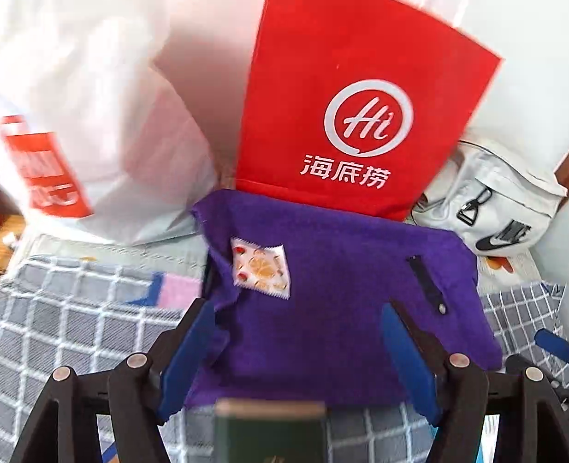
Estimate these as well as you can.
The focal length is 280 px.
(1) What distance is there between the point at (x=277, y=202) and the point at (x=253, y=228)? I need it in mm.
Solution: 39 millimetres.
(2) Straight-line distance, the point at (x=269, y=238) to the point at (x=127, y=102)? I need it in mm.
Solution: 211 millimetres.
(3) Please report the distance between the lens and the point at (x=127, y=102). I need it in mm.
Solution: 141 millimetres.
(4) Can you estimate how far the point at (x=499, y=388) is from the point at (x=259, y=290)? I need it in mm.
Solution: 223 millimetres.
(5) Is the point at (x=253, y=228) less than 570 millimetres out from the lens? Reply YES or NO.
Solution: YES.
